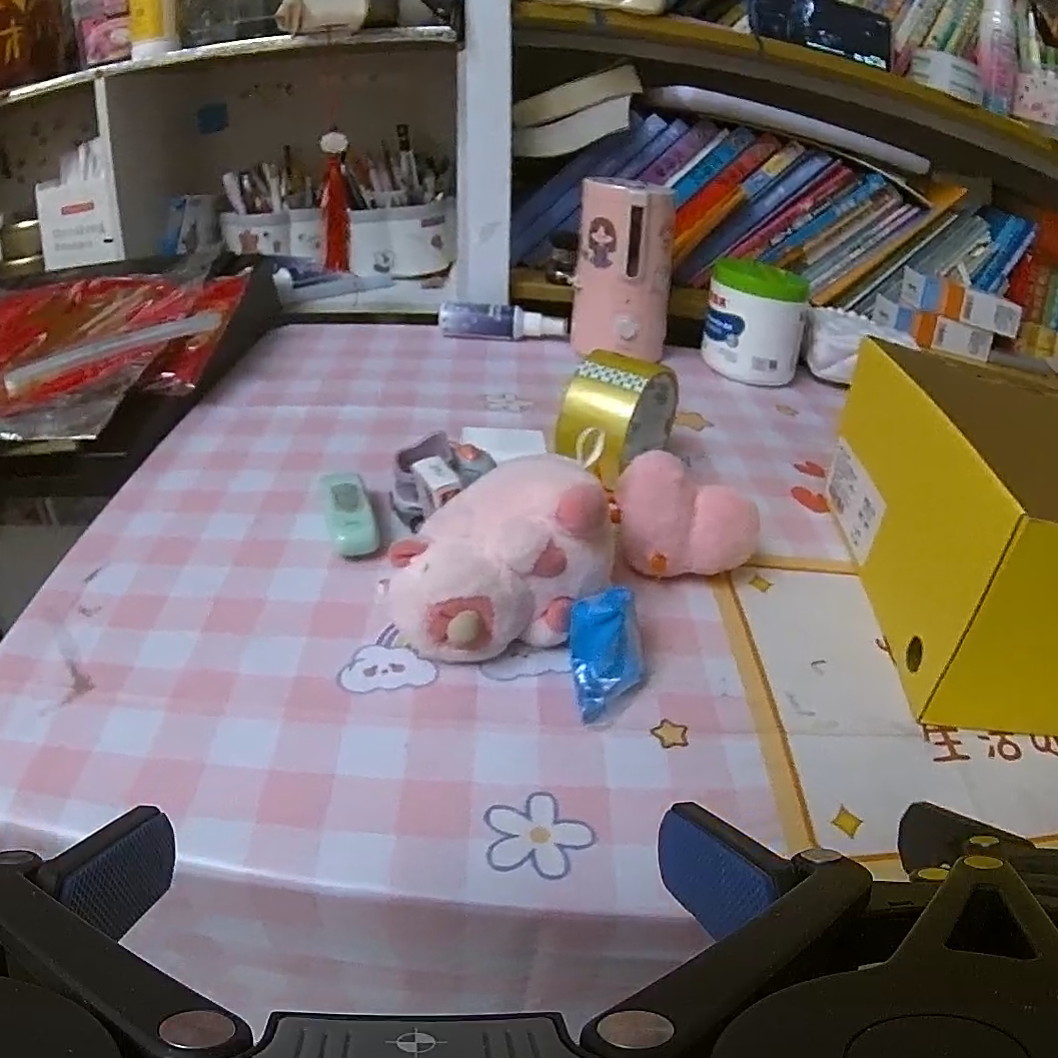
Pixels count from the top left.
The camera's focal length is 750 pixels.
Query: If the robot visits the white jar first and then the spray bottle at (497, 321), which way does it travel between them, right or left? Format: JSON
Result: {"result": "left"}
Query: For the spray bottle at (497, 321) and the gold tape roll to be equally far from the camera by moving only the spray bottle at (497, 321), should the spray bottle at (497, 321) go away from the camera or toward the camera? Format: JSON
Result: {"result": "toward the camera"}
Query: If the camera turned away from the white jar by mistake, from which edge of the view would the white jar leave, right or left? Format: JSON
Result: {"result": "right"}
